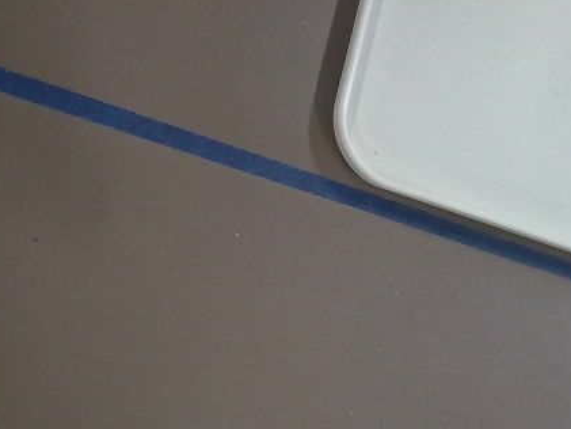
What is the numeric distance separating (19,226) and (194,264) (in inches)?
3.01

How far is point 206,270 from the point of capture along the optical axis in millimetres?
285

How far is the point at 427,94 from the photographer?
13.09 inches

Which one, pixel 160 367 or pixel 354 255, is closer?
pixel 160 367

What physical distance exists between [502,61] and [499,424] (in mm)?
195

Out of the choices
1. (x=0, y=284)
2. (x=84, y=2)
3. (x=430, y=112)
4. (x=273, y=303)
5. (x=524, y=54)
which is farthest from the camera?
(x=524, y=54)

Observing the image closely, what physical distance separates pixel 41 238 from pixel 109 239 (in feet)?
0.092

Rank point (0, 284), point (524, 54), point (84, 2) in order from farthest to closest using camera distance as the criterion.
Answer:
point (524, 54) → point (84, 2) → point (0, 284)

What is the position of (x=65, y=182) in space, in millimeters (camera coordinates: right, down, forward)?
(-93, -14, 264)

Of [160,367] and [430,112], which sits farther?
[430,112]

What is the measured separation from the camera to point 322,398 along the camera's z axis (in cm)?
30.4

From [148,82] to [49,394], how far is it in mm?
141

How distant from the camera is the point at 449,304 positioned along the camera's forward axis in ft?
1.099

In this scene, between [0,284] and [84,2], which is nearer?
[0,284]

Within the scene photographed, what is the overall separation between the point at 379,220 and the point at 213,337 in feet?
0.336

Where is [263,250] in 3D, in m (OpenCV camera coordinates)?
(-0.010, 0.017, 0.296)

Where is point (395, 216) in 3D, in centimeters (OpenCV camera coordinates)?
(5.5, 0.1, 32.5)

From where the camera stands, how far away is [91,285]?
0.265 meters

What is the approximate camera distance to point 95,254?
266 millimetres

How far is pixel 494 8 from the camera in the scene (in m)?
0.352

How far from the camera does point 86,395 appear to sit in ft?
0.857

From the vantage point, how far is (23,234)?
25.6 cm

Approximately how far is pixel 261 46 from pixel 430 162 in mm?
104
